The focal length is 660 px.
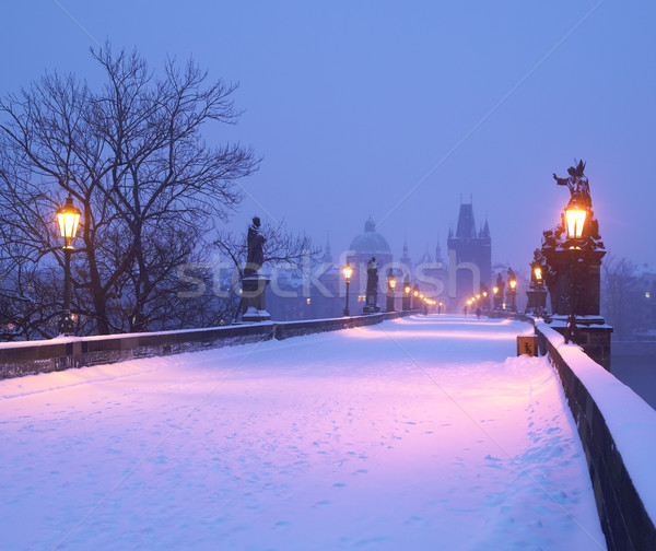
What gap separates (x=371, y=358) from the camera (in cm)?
1791

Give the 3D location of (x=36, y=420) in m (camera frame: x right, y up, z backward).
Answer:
(-3.60, -1.79, -8.13)

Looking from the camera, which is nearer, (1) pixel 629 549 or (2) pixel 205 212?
(1) pixel 629 549

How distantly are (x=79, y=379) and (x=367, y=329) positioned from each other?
2564 centimetres

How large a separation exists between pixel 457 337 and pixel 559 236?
9.49 m

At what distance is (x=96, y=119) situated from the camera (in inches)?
885

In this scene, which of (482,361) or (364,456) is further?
(482,361)

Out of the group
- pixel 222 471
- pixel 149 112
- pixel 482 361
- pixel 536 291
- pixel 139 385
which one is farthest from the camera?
pixel 536 291

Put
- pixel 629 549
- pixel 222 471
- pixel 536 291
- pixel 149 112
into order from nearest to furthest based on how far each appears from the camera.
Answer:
pixel 629 549
pixel 222 471
pixel 149 112
pixel 536 291

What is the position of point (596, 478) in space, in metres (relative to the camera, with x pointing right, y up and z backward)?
(2.00, -1.51, -4.92)

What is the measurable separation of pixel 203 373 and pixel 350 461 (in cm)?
812

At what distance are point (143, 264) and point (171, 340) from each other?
700cm

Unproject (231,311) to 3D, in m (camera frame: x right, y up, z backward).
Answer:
(-4.69, -1.72, -31.91)

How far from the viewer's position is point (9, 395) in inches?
391

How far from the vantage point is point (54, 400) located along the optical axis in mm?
9758

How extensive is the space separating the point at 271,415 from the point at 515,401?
3799mm

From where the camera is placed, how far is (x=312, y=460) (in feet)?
20.5

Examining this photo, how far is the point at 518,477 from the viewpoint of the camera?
5668mm

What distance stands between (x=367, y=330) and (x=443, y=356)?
16956mm

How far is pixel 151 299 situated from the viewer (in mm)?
23281

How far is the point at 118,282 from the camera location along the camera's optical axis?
2353 cm

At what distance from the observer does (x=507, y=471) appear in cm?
585

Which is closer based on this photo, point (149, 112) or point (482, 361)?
point (482, 361)
